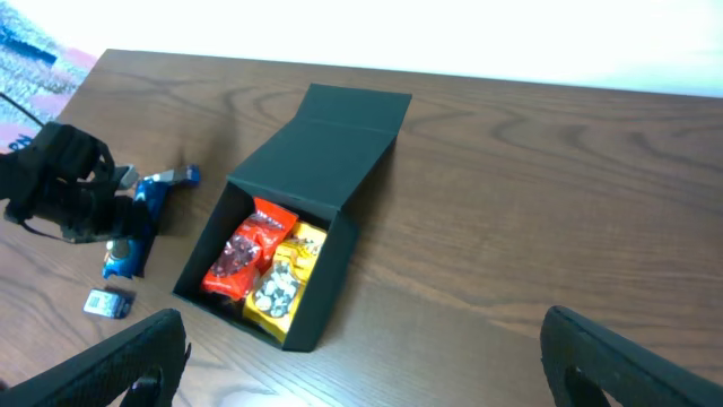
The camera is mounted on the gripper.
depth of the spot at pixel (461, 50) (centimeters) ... 55.9
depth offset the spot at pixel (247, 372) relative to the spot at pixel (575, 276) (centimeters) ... 8.1
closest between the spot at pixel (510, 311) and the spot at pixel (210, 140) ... spot at pixel (510, 311)
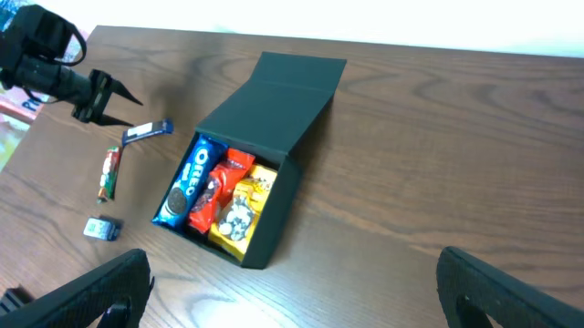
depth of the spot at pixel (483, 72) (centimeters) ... 48.1
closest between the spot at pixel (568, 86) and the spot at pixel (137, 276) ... spot at pixel (137, 276)
